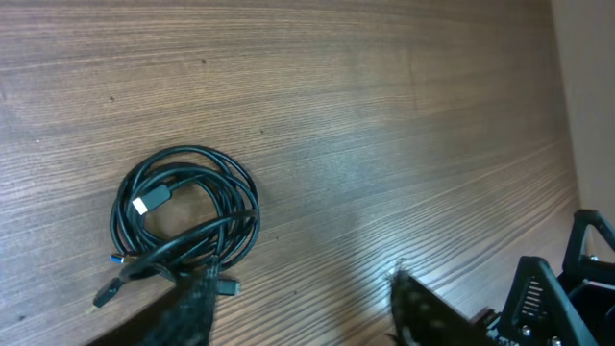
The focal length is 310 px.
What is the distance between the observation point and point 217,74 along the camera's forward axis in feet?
1.021

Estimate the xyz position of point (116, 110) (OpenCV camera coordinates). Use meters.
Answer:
(-0.166, -0.055, 0.267)

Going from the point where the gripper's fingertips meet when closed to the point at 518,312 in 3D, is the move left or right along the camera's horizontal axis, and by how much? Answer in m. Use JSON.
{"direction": "right", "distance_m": 0.177}

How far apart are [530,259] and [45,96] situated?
40.5cm

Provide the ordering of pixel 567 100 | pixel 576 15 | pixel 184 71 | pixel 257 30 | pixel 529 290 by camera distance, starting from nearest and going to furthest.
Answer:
pixel 529 290
pixel 184 71
pixel 257 30
pixel 576 15
pixel 567 100

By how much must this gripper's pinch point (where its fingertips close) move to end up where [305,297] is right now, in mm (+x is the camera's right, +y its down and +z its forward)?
(-3, 106, 257)

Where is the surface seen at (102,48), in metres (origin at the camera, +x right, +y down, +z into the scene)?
(-0.176, -0.107, 0.263)

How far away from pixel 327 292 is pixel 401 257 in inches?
4.86

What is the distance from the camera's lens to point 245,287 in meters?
0.318

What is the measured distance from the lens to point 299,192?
0.352 m

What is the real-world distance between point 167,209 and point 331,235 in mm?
183

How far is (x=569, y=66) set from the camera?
2.208 ft

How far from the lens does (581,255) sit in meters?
0.303

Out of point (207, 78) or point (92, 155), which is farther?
point (207, 78)

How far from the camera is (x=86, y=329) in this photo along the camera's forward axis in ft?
0.827

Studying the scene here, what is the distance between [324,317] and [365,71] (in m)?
0.309

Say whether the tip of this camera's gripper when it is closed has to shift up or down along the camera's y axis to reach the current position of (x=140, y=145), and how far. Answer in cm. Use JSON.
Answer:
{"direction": "up", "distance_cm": 5.9}

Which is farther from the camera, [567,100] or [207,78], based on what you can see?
[567,100]

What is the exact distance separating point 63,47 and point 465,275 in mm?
576

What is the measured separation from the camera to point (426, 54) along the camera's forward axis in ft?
1.523

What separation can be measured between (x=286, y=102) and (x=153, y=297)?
0.766 ft

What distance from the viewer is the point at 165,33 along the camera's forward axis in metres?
0.288

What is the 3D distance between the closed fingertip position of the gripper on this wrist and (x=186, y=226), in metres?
0.228

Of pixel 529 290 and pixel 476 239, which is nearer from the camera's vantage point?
pixel 529 290

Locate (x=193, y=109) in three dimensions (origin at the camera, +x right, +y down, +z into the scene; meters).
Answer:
(-0.110, -0.062, 0.299)

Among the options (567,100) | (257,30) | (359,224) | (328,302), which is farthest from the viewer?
(567,100)

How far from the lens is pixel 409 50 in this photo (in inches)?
17.60
